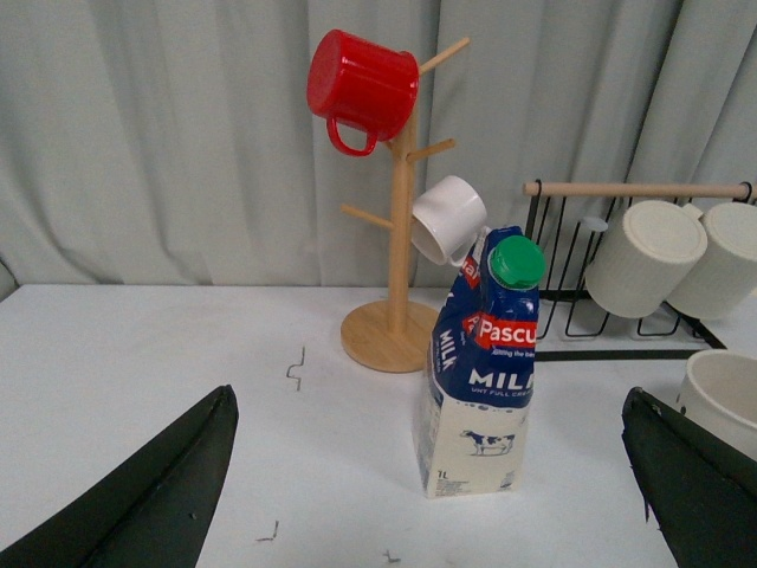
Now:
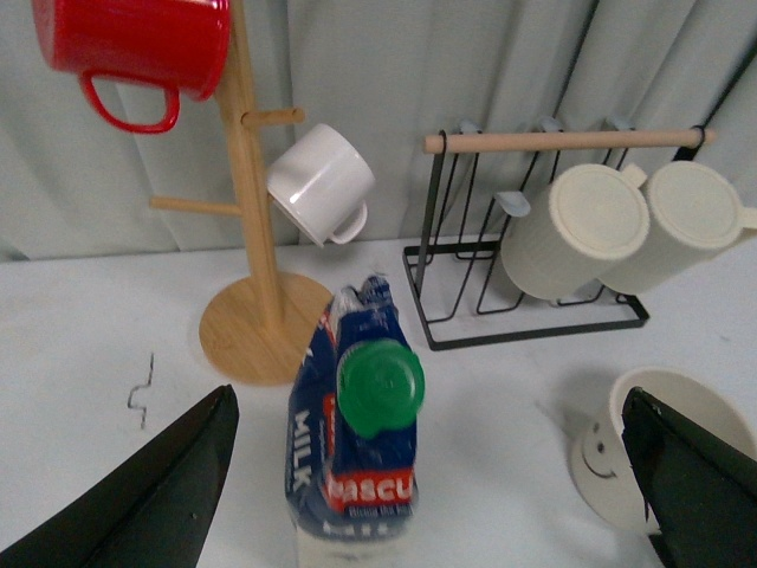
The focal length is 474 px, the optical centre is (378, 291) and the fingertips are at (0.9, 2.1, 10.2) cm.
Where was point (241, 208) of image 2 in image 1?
[394, 224]
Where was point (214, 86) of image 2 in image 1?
[399, 129]
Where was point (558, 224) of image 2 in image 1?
[632, 238]
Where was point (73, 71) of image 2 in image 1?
[328, 114]
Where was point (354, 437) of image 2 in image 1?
[500, 291]
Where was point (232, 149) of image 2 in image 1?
[396, 179]
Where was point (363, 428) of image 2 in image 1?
[510, 279]
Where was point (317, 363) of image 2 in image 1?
[456, 301]
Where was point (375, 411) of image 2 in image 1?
[519, 269]
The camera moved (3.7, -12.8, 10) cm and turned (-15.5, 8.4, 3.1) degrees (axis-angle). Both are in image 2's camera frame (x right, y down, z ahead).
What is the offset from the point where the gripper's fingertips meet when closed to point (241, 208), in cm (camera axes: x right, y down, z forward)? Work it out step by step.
Match in image 1: (394, 224)
Lens distortion: small
Without the rotation = (394, 224) rotated by (15.5, -8.4, -3.1) degrees = (315, 84)
Disparity in y = 84 - 208 = -124 px
Pixels from centre = 84 - 291 = -207 px
Depth = (focal length · move down - pixels from centre · move ahead) / disparity = (474 · (-12.8) - (-207) · 10) / (-124) = (-6067.2 - (-2070)) / (-124) = -3997.2 / (-124) = 32.2 cm
Right of the camera = (x - centre x) · depth / focal length = (241 - 378) · 32.2 / 474 = -9.3 cm
Down from the camera = (y - centre y) · depth / focal length = (208 - 291) · 32.2 / 474 = -5.6 cm
Offset = (right, down, depth) - fingertips = (-9.3, -5.6, 32.2) - (0.9, 2.1, 10.2) = (-10.2, -7.7, 22.0) cm
Is that point where the fingertips would close? no
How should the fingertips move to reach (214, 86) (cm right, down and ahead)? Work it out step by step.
Match in image 1: (399, 129)
Lens distortion: small
Without the rotation = (399, 129) rotated by (15.5, -8.4, -3.1) degrees = (313, -34)
Disparity in y = -34 - 86 = -120 px
Pixels from centre = -34 - 291 = -325 px
Depth = (focal length · move down - pixels from centre · move ahead) / disparity = (474 · (-12.8) - (-325) · 10) / (-120) = (-6067.2 - (-3250)) / (-120) = -2817.2 / (-120) = 23.5 cm
Right of the camera = (x - centre x) · depth / focal length = (214 - 378) · 23.5 / 474 = -8.1 cm
Down from the camera = (y - centre y) · depth / focal length = (86 - 291) · 23.5 / 474 = -10.2 cm
Offset = (right, down, depth) - fingertips = (-8.1, -10.2, 23.5) - (0.9, 2.1, 10.2) = (-9.0, -12.3, 13.3) cm
Is that point where the fingertips would close? no
